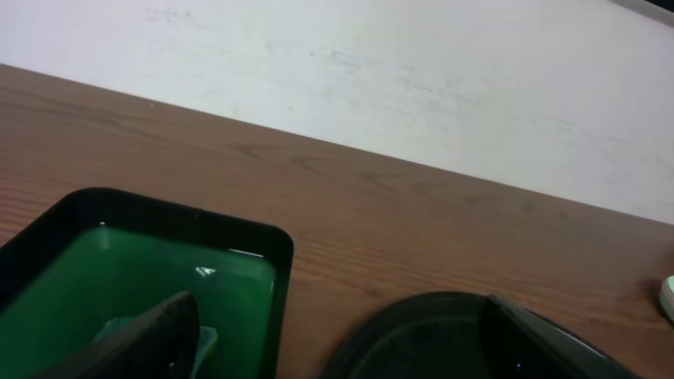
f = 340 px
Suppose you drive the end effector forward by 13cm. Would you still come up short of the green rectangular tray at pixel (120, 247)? yes
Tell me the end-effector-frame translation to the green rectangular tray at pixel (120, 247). 18.5cm left / 9.9cm down / 16.5cm forward
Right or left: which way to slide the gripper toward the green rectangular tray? left
